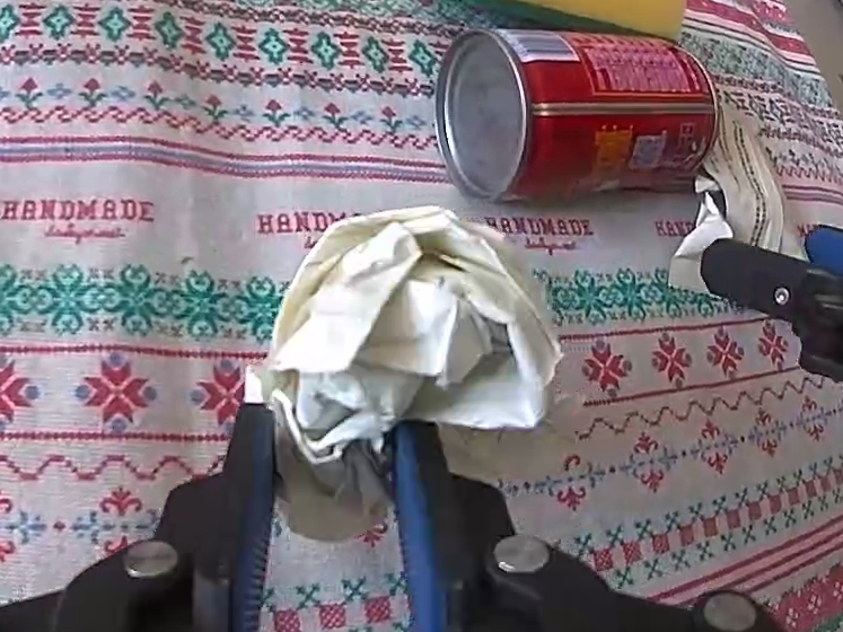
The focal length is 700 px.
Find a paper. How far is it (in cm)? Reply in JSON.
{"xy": [409, 313], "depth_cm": 10.8}
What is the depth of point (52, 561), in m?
0.13
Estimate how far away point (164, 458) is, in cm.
15.3
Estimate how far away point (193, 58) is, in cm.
21.0
